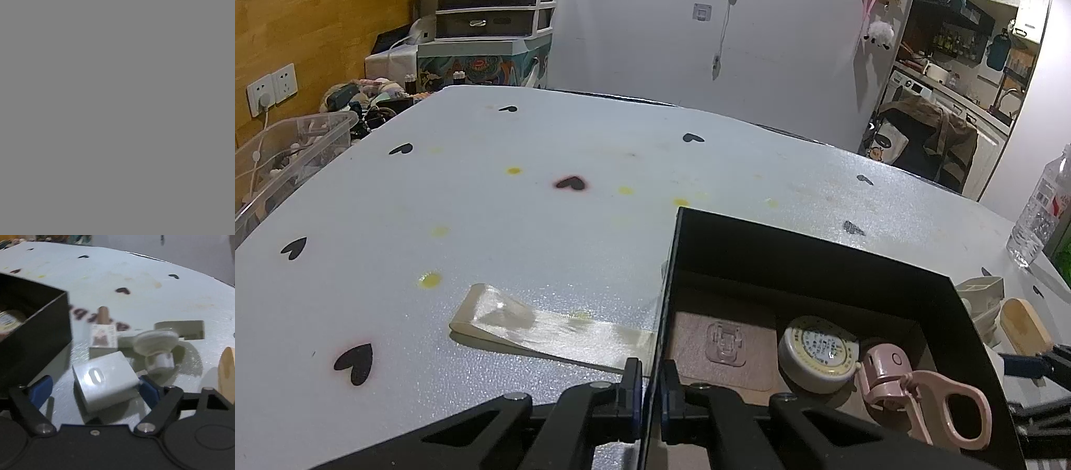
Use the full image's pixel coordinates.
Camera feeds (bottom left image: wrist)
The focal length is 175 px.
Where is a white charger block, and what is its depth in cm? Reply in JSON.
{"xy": [107, 381], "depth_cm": 14.1}
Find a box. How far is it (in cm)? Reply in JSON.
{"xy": [36, 340], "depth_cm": 15.8}
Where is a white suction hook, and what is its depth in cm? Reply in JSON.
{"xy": [157, 346], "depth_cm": 16.4}
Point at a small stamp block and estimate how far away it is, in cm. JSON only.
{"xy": [103, 333], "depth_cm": 19.9}
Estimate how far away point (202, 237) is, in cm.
83.4
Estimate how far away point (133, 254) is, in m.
0.495
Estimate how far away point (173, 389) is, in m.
0.086
